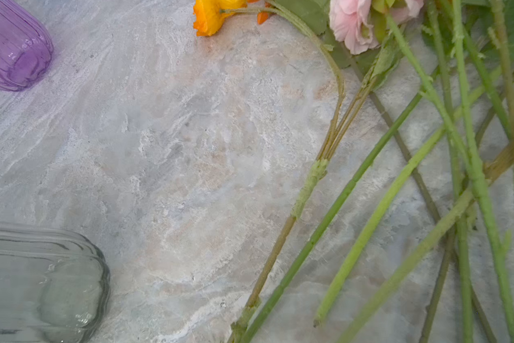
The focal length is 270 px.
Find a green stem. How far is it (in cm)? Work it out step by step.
Location: (391, 193)
Opposite edges: (314, 319), (434, 132)
Size in pixels = √((434 − 314)² + (319 − 132)²) = 222 px
Physical size ≈ 15.7 cm
Distance from the camera = focal length × physical size / size in pixels = 270 × 15.7 / 222 = 19.1 cm
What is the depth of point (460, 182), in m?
0.189
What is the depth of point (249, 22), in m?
0.311
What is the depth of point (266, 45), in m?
0.292
